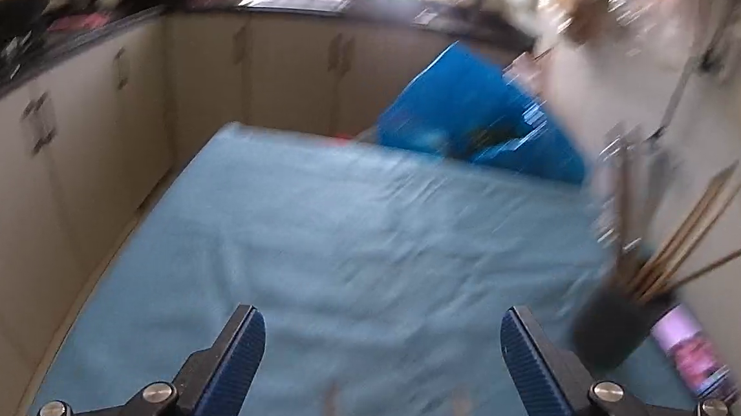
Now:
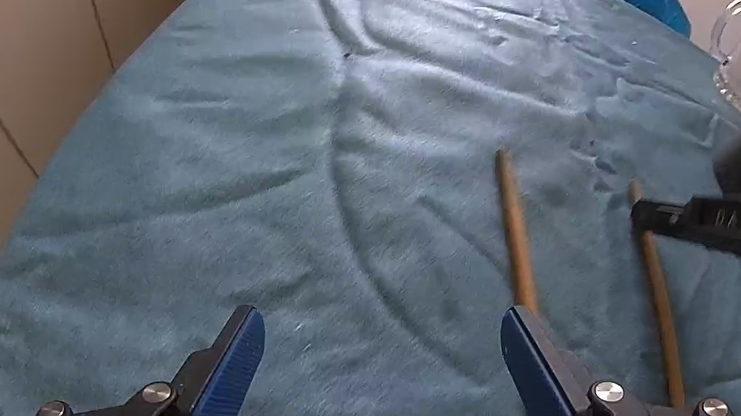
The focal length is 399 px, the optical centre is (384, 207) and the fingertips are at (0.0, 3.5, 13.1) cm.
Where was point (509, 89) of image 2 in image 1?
[354, 320]
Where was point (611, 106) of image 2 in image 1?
[444, 319]
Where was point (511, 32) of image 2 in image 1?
[364, 264]
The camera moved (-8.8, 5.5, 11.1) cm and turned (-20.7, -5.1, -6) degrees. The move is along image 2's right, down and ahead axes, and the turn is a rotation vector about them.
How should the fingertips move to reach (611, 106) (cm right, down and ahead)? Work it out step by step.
In image 1: (444, 319)
Lens distortion: too large to triangulate
Depth by eye ≈ 27.2 cm
Right of the camera ≈ 18.0 cm
Down from the camera ≈ -8.0 cm
From the fingertips = (right, down, depth) - fingertips = (18.0, -8.0, 27.2) - (0.0, 3.5, 13.1) = (18.0, -11.5, 14.1) cm
Between the fingers? no
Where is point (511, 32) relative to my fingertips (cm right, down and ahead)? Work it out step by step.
In image 1: (364, 264)
Lens distortion: too large to triangulate
Depth by eye ≈ 29.7 cm
Right of the camera ≈ 10.6 cm
Down from the camera ≈ -14.5 cm
From the fingertips = (right, down, depth) - fingertips = (10.6, -14.5, 29.7) - (0.0, 3.5, 13.1) = (10.6, -18.0, 16.6) cm
Between the fingers? no
